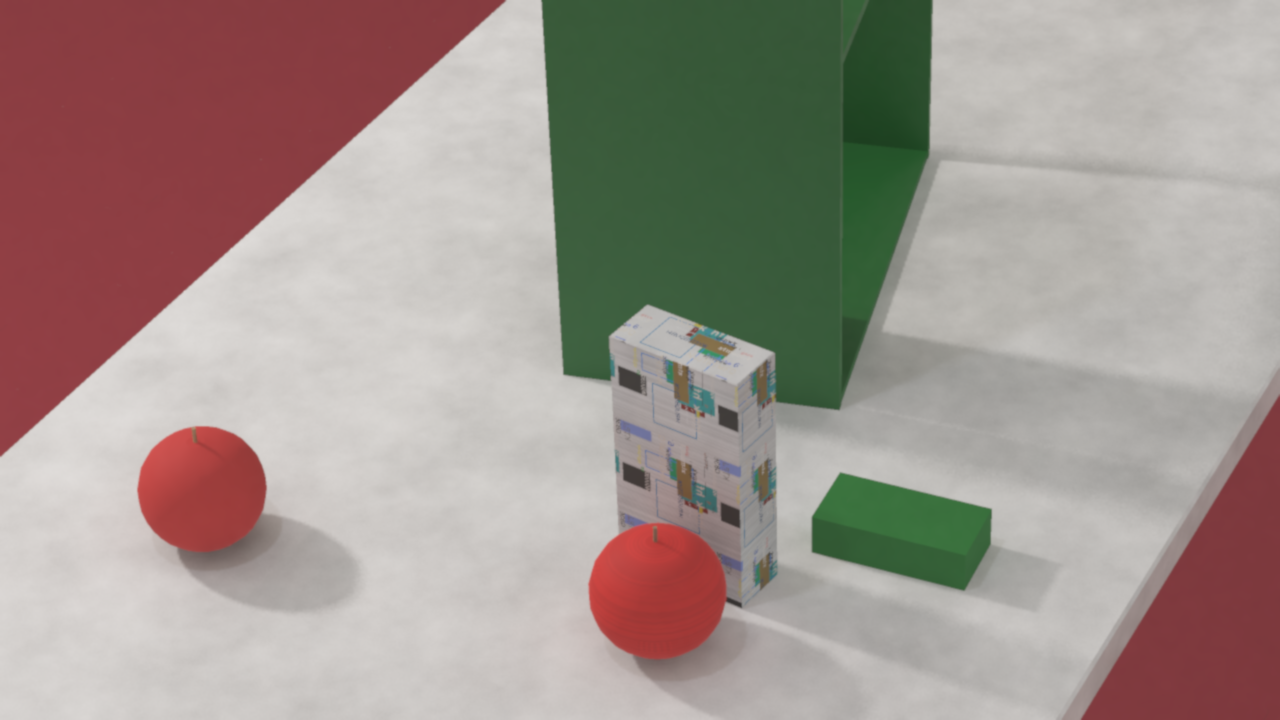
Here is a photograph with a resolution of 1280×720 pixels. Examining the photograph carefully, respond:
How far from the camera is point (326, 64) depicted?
147.23 inches

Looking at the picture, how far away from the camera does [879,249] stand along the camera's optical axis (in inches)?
85.26

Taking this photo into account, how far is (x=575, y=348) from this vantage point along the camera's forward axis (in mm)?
2057

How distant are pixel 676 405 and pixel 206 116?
192.8cm

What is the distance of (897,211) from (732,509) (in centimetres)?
42.9

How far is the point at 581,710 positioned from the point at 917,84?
61.8cm

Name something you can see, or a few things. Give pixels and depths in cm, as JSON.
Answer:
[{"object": "box", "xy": [698, 440], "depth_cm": 182.4}]

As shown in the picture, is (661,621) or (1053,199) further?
(1053,199)

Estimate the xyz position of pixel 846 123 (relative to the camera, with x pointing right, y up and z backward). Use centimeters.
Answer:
(14.6, 16.7, -226.8)

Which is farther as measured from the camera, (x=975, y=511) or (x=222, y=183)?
(x=222, y=183)

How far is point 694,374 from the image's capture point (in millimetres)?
1798

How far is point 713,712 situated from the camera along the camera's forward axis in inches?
71.07

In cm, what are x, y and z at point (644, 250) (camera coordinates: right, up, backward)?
(0.3, 6.8, -199.8)

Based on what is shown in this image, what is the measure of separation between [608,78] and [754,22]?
103 mm

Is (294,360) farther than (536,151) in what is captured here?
No

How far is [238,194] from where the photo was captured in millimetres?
3518

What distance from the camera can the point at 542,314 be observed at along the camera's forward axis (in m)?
2.128

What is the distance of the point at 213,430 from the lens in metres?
1.921
